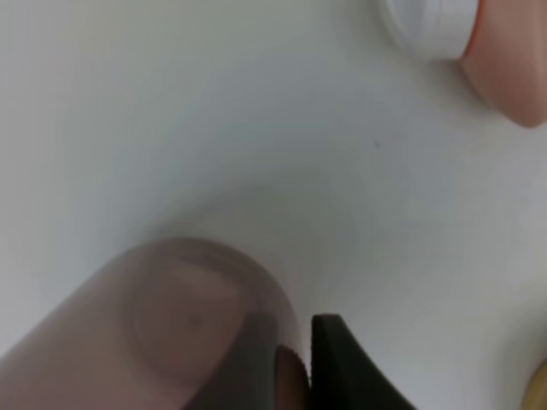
Pixel (498,229) — depth, in cm? Answer: about 15.8cm
How far from the camera would you say the white cap at (432,20) is, in cm? Answer: about 12.2cm
Check whether the distance from the camera to pixel (67,366) exceeds 39cm. Answer: no
